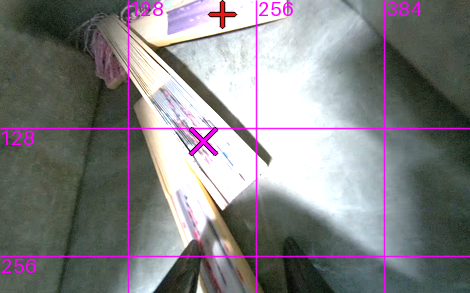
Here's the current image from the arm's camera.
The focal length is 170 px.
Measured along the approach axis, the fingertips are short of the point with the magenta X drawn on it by 3.3 centimetres.
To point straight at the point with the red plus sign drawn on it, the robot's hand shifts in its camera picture up.
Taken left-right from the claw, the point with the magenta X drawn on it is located 2.2 centimetres left.
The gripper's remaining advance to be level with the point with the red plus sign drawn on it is 9.3 centimetres.
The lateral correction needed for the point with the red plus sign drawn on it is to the left.
